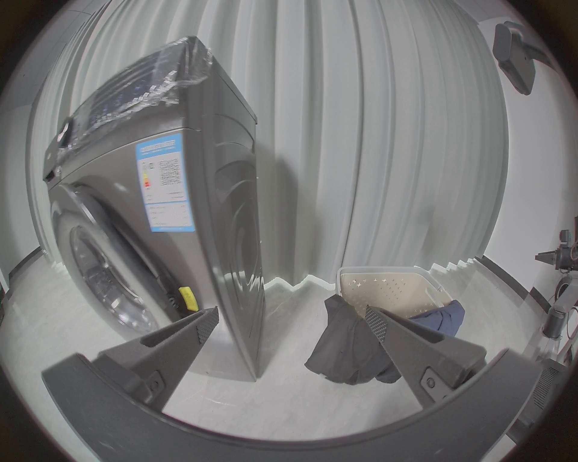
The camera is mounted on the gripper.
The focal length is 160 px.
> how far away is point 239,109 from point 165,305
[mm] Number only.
382
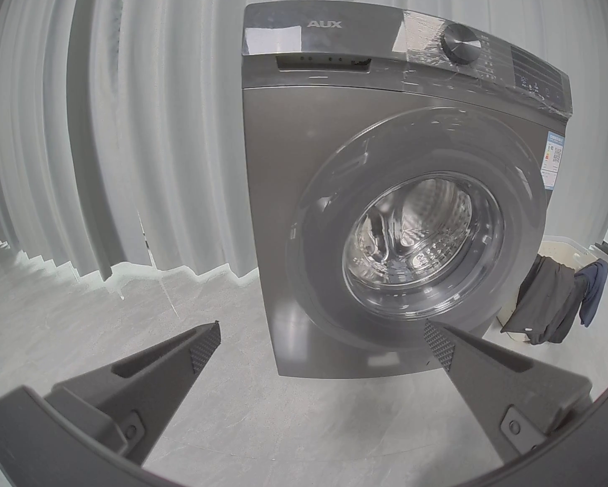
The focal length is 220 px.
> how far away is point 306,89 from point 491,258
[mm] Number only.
444
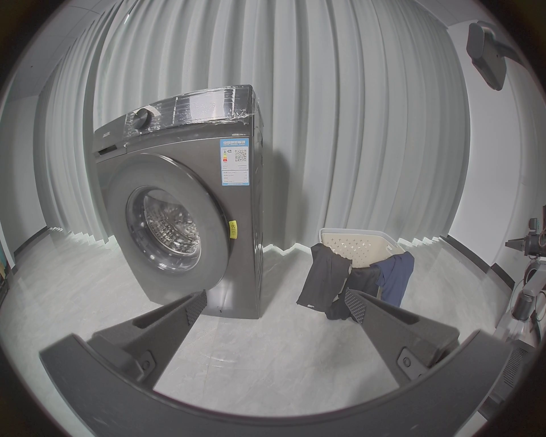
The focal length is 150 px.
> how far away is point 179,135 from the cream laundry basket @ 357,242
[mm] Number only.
848
